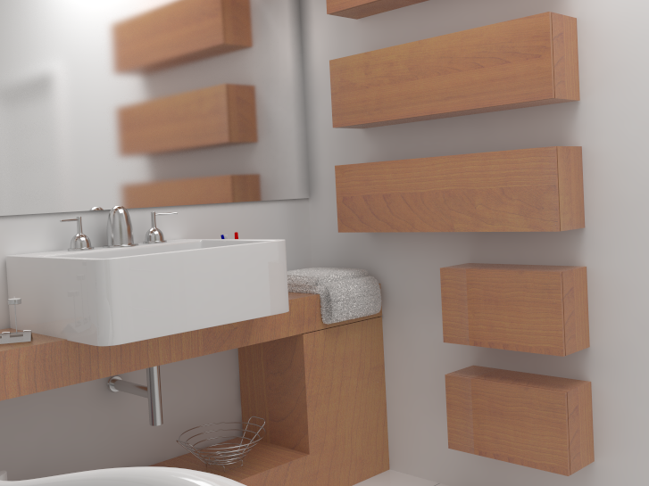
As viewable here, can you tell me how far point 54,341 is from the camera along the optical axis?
2052 mm

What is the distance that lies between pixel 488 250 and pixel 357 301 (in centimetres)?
50

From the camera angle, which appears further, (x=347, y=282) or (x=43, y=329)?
(x=347, y=282)

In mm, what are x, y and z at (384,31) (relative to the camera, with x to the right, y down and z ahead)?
(217, -770, 2877)

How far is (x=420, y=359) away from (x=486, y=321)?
1.53 feet

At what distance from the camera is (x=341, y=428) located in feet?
9.31

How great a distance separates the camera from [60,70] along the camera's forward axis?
95.2 inches

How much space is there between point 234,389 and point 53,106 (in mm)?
1216

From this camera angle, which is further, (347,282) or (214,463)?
(347,282)

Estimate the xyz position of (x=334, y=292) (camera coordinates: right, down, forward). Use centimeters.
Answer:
(3, 17, 276)

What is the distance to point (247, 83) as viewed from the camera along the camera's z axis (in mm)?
2968

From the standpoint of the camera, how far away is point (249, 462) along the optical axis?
8.75 feet

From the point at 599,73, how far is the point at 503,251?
632 mm

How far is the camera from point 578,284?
2382 mm

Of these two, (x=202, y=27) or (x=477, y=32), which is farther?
(x=202, y=27)

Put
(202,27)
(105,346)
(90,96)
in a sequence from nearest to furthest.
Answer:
(105,346), (90,96), (202,27)

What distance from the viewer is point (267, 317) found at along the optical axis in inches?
101

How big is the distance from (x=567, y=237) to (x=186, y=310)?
1.18m

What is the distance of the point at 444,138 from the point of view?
8.98 feet

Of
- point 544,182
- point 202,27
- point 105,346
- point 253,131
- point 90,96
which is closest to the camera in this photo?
point 105,346

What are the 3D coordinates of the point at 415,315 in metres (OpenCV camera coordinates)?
(0.33, 0.26, 2.89)

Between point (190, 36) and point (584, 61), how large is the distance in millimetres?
1323

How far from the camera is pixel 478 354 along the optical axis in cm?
272
